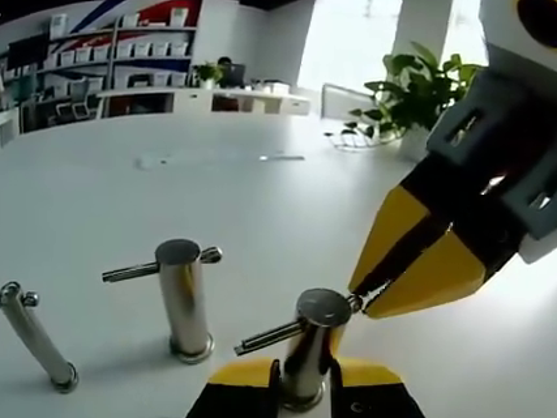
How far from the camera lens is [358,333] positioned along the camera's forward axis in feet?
0.523

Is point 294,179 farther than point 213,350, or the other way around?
point 294,179

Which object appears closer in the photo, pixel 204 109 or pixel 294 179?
pixel 294 179

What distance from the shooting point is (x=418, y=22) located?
7.074 ft

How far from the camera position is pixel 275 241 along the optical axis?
0.248 m

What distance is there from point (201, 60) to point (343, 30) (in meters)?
2.717

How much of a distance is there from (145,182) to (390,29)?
3488 millimetres

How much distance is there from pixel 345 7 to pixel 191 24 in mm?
2822

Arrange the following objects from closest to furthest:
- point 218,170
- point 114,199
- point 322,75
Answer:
point 114,199, point 218,170, point 322,75

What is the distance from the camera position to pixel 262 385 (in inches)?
3.03

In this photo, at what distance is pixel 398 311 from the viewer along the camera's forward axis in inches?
3.52

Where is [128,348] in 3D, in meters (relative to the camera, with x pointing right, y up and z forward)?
(-0.086, -0.075, 0.125)

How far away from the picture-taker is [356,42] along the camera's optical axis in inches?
123.31

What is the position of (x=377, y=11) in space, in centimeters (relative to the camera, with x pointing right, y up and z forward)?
(119.3, 259.6, 273.0)

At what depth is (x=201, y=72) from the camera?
2.978 m

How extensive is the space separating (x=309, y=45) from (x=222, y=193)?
451.7 cm

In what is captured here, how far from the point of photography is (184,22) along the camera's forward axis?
4080mm

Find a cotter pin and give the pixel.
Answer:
[270, 336]
